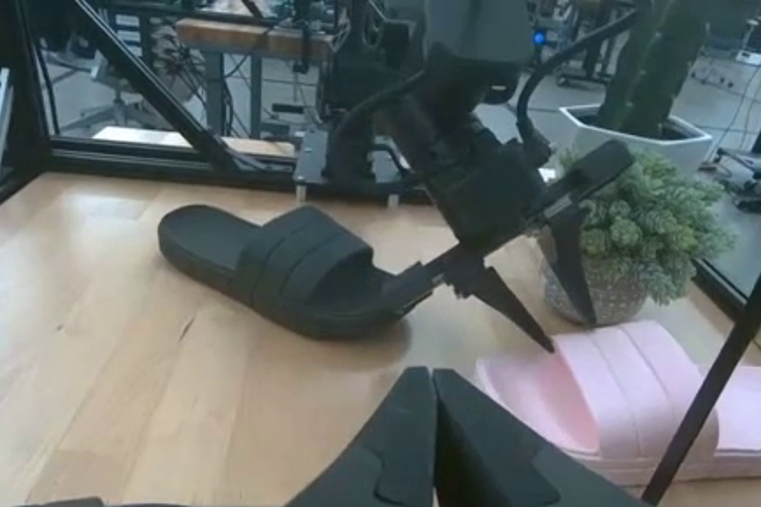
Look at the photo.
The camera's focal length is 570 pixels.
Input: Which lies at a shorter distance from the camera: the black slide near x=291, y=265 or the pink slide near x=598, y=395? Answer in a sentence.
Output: In this photo, of the black slide near x=291, y=265 and the pink slide near x=598, y=395, the one closer to the camera is the pink slide.
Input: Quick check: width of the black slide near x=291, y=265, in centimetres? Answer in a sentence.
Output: The breadth of the black slide near x=291, y=265 is about 9.7 centimetres.
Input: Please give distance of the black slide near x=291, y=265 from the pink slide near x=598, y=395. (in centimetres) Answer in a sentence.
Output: Measured point to point, the black slide near x=291, y=265 and the pink slide near x=598, y=395 are 23.0 centimetres apart.
